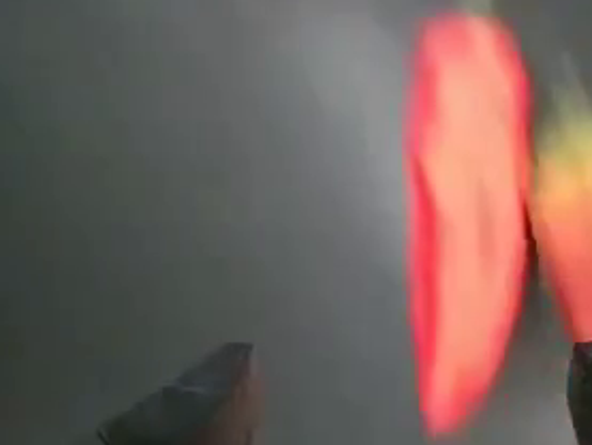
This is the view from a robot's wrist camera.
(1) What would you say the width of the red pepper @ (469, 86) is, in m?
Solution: about 0.037 meters
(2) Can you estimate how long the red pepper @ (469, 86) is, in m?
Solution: about 0.127 meters
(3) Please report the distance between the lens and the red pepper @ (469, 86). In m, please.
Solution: about 0.211 meters
